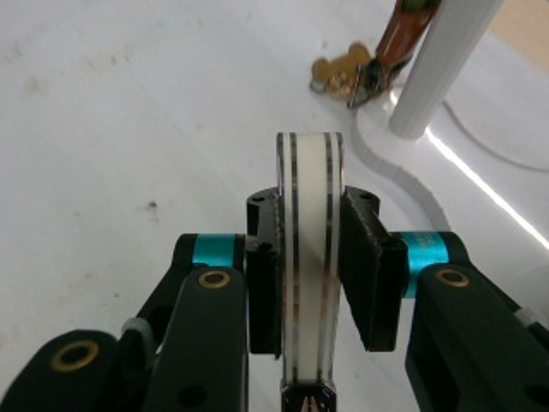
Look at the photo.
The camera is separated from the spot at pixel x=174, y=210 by 21 centimetres.
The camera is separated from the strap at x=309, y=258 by 9 centimetres.
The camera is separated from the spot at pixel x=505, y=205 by 19 centimetres.
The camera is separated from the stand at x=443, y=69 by 16 centimetres.
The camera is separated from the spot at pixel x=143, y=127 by 23 centimetres.
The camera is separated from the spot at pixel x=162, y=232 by 20 centimetres.
